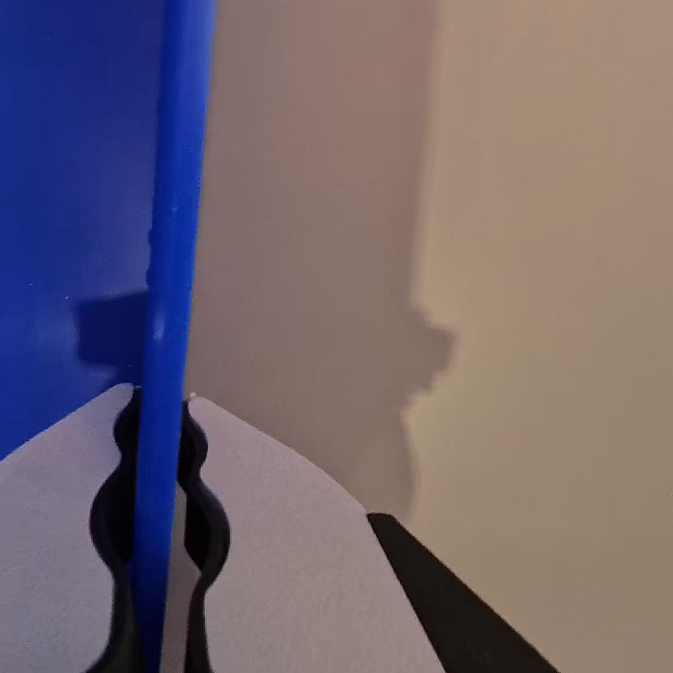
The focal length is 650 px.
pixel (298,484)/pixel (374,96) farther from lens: Pixel (374,96)
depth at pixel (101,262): 16.9 centimeters
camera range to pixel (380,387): 18.3 centimeters
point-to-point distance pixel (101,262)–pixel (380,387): 8.1 centimeters
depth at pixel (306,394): 18.2 centimeters
